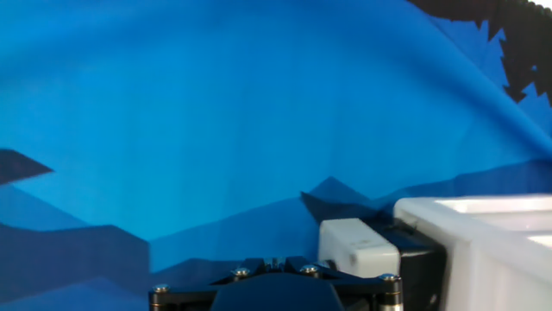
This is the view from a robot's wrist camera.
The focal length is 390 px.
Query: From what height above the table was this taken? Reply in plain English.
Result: The camera is at 30.3 cm.
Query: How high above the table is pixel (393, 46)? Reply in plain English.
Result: Its height is 0.0 cm.
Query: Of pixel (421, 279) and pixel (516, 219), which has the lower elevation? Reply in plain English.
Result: It's pixel (516, 219).
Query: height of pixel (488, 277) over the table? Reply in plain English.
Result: It's 10.5 cm up.
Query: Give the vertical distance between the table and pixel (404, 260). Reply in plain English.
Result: It's 7.3 cm up.
